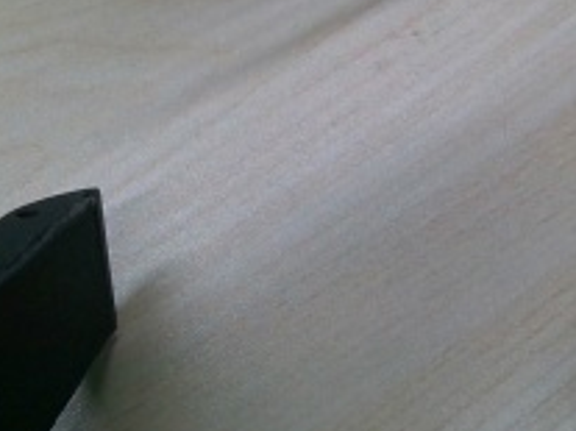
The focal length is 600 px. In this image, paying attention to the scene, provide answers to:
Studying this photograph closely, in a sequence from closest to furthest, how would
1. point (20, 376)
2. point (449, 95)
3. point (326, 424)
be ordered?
point (20, 376), point (326, 424), point (449, 95)

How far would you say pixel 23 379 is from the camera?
72mm

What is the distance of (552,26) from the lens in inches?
4.60

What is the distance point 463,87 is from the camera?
0.11 meters

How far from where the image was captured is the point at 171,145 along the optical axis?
11.4 cm

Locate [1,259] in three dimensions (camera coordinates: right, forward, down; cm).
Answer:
(-3.2, 7.1, 0.5)

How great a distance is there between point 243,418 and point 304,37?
73 millimetres

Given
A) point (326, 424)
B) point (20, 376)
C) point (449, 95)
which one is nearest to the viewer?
point (20, 376)

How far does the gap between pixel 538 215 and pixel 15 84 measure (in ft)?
0.34

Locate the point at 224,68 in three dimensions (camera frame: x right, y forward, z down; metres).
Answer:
(-0.012, 0.120, -0.029)

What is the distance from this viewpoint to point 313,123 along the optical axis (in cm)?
11.3

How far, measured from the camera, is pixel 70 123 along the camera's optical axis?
0.12 metres

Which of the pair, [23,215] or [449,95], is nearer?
[23,215]

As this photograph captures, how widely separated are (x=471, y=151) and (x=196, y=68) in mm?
56

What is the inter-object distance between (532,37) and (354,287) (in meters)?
0.06

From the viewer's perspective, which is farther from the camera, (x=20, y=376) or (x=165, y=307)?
(x=165, y=307)

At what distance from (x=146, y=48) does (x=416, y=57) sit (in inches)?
2.15

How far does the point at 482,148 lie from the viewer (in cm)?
10.8

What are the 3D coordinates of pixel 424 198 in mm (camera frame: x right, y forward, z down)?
(24, 105, -3)

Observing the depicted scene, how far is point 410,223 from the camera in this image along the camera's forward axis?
104mm

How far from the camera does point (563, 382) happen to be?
9.1cm

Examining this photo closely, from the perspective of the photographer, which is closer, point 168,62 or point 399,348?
point 399,348
